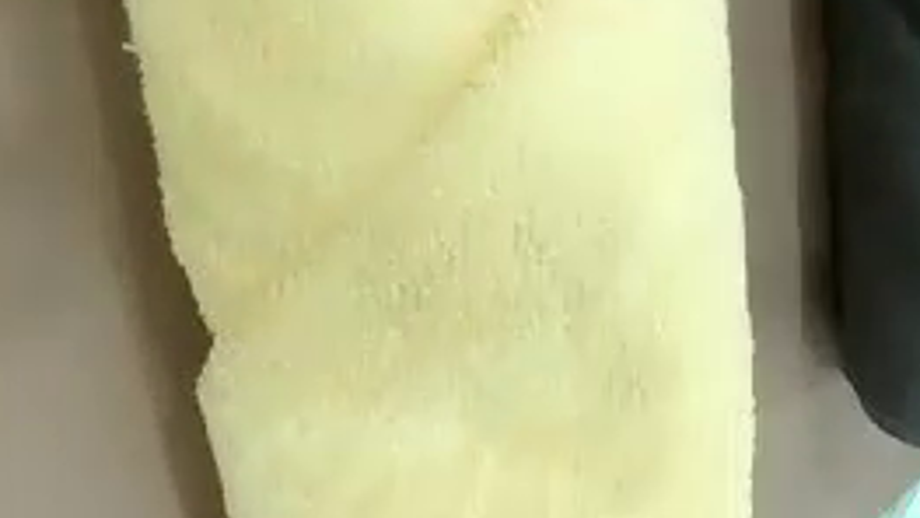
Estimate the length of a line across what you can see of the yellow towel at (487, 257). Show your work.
True span ~ 7.4 cm
Edge pixels: (197, 302), (743, 218)
Apparent span = sqrt((743 - 197)**2 + (302 - 218)**2) = 552 px
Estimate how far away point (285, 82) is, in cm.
13.9
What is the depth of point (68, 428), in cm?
18.7
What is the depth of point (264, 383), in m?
0.16
